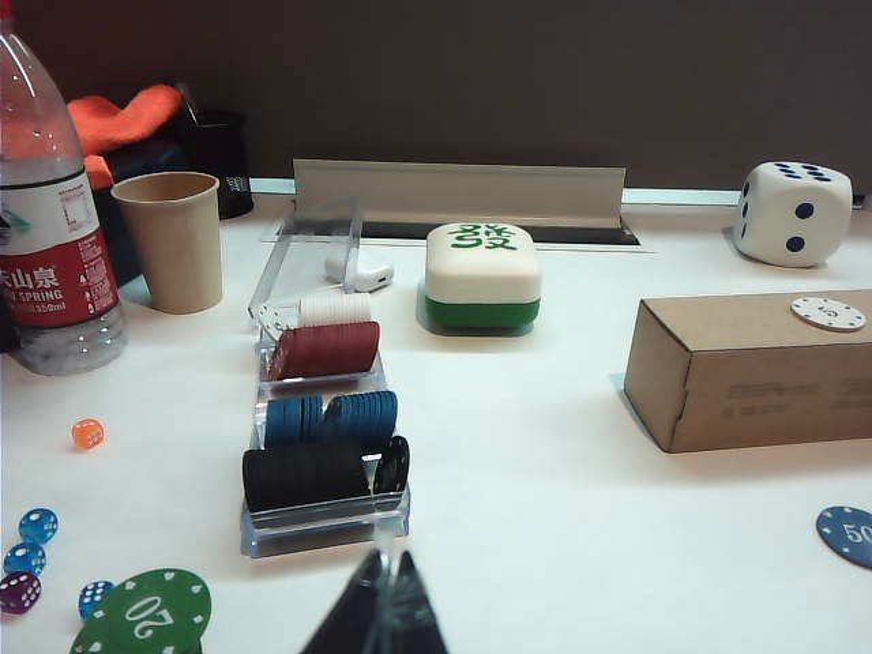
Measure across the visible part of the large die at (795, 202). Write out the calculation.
Physical size ~ 10.0 cm
Edge pixels: (784, 266), (802, 164)
Size in pixels = sqrt((802 - 784)**2 + (266 - 164)**2) = 104 px
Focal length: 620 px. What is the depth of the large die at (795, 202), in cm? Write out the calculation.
Distance from the camera = focal length * physical size / size in pixels = 620 * 10.0 / 104 = 59.6 cm
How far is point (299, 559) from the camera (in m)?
0.284
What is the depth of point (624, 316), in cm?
49.7
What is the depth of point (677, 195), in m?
0.745
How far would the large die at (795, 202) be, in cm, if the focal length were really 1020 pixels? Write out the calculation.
Distance from the camera = focal length * physical size / size in pixels = 1020 * 10.0 / 104 = 98.1 cm
